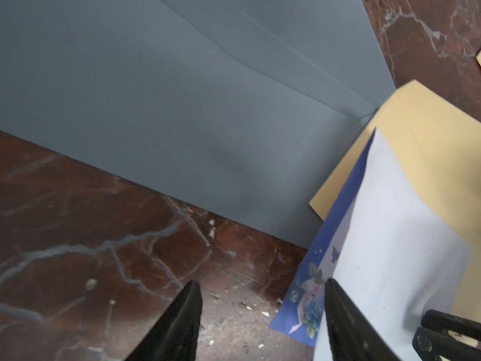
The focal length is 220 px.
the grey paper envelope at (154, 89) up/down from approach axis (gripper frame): 6.9 centimetres up.
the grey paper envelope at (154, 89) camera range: 11.5 centimetres.
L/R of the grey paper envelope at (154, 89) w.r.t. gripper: Left.
